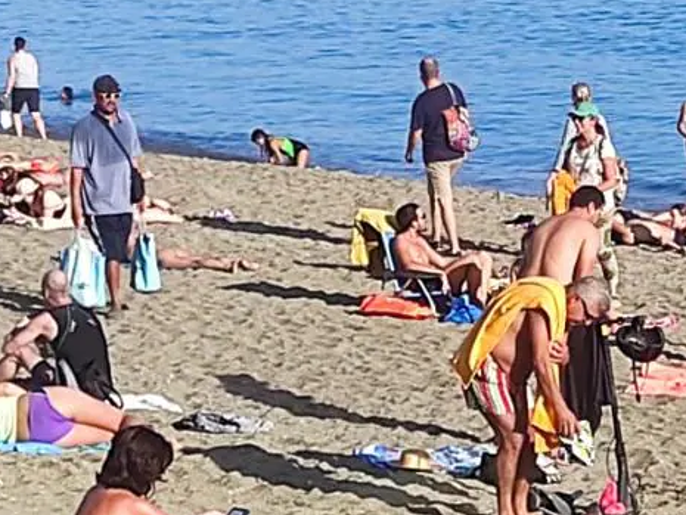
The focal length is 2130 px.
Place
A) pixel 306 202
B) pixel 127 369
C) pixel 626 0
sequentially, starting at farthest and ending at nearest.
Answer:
pixel 626 0 → pixel 306 202 → pixel 127 369

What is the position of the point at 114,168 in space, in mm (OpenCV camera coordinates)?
(-1432, -554, 13311)

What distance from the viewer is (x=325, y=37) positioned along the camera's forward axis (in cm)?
3994

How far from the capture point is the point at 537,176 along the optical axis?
982 inches

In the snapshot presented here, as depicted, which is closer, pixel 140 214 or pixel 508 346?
pixel 508 346

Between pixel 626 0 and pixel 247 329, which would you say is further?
pixel 626 0

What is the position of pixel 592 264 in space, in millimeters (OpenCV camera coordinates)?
(1202, 35, 10368)

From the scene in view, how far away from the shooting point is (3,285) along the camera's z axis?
15.4 m

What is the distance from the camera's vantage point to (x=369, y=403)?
12.2m

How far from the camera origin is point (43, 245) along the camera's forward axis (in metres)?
17.0

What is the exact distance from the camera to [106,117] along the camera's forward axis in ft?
43.1

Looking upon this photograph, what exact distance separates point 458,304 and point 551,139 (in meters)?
13.6

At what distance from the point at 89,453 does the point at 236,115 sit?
66.2ft

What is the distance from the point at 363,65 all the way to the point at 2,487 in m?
26.2

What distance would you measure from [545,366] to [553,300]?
294 millimetres

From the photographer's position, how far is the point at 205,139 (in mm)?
28257

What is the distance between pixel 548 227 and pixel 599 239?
341 mm

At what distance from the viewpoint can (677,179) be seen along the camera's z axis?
81.0ft

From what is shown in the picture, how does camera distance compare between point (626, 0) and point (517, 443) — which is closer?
point (517, 443)

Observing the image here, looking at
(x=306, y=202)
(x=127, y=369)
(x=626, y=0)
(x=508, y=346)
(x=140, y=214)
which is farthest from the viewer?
(x=626, y=0)

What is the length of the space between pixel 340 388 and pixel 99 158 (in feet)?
7.08

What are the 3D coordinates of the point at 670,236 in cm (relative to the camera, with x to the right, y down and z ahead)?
(269, -17, 1769)

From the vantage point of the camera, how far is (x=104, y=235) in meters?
13.7
